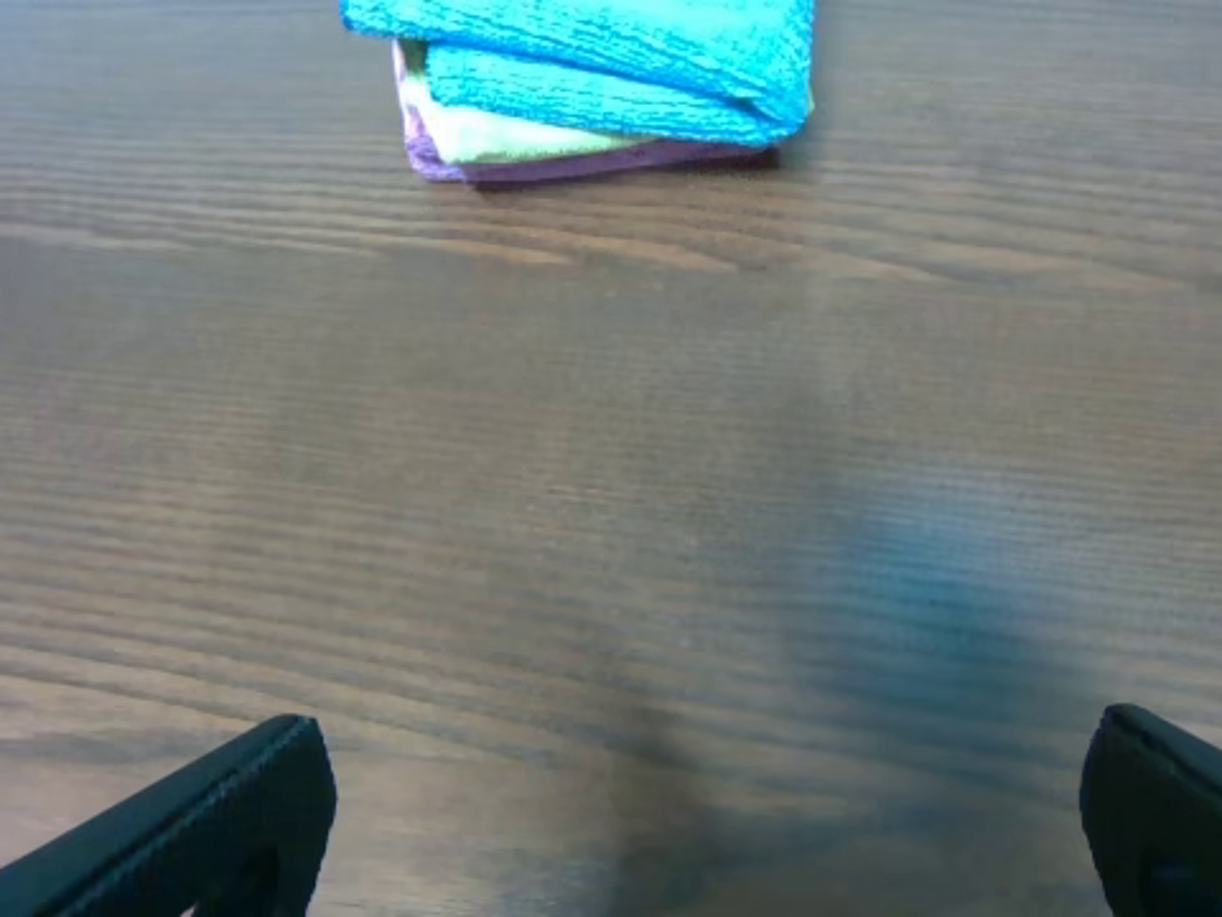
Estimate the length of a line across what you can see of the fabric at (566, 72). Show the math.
True size ≈ 13.2 cm
Opposite edges: (428, 72), (808, 72)
Size in the image = 808 − 428 = 380 px
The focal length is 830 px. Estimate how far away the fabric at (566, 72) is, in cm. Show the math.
Distance = focal length × true size ÷ size in the image = 830 × 13.2 ÷ 380 = 28.8 cm
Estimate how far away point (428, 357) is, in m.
0.279
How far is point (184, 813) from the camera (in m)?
0.073
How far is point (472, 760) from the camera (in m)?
0.199
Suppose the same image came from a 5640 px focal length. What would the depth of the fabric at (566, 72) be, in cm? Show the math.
Distance = focal length × true size ÷ size in the image = 5640 × 13.2 ÷ 380 = 195.9 cm
